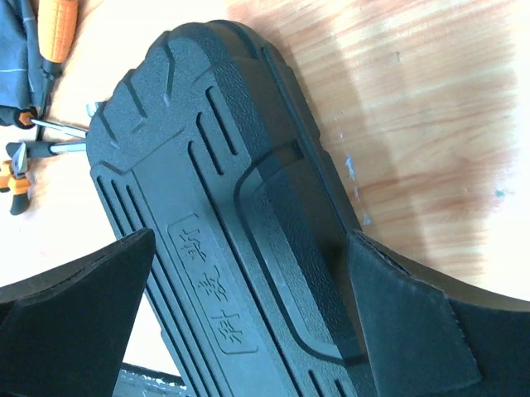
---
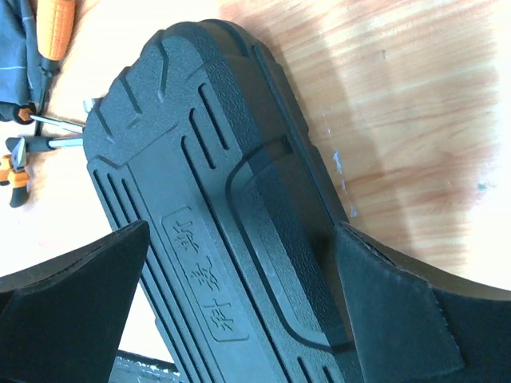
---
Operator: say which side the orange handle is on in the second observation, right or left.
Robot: left
